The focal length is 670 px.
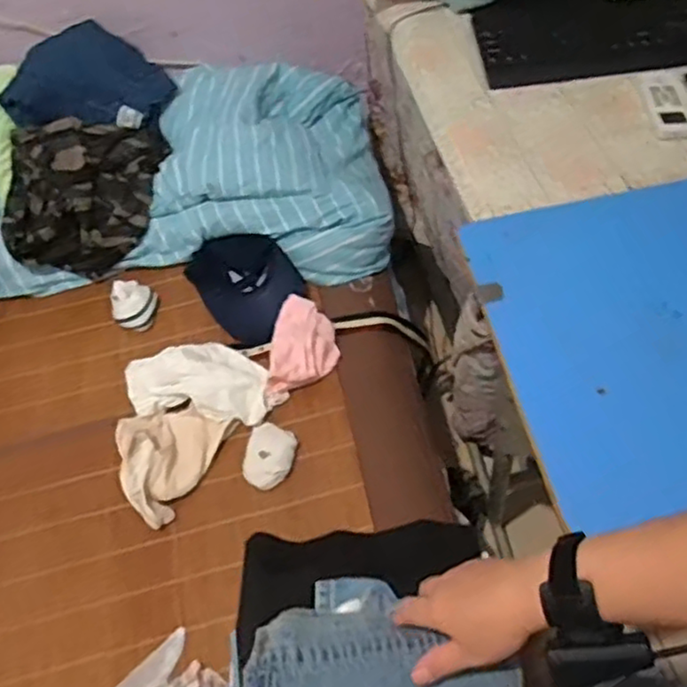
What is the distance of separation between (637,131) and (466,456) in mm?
786

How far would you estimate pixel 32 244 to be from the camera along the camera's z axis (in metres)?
1.206

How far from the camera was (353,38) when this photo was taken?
1468 millimetres

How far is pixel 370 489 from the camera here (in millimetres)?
1028

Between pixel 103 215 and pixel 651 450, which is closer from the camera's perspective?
pixel 651 450

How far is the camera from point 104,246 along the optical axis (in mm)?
1285

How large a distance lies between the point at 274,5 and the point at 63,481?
1.032 m

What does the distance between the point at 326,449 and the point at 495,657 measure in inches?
23.78

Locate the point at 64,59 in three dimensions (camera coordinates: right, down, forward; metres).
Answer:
(-0.501, -0.515, 1.222)

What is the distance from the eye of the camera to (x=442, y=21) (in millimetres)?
1084

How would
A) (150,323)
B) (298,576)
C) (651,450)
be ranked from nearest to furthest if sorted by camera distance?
(298,576), (651,450), (150,323)

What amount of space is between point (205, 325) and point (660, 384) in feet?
2.506

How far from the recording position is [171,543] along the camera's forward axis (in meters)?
1.009

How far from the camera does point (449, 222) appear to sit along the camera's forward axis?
113.7 centimetres

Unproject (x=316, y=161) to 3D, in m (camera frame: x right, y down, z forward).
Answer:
(-0.050, -0.346, 1.258)

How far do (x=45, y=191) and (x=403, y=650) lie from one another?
1021 mm

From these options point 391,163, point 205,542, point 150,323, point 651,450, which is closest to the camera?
point 651,450

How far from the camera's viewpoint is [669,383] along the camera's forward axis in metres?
0.861

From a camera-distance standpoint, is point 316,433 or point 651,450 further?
point 316,433

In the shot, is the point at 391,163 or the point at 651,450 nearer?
the point at 651,450

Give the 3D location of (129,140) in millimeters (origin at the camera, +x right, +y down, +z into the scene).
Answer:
(-392, -378, 1253)

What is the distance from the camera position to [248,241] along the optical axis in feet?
4.090

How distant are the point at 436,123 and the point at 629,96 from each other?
28.9 centimetres
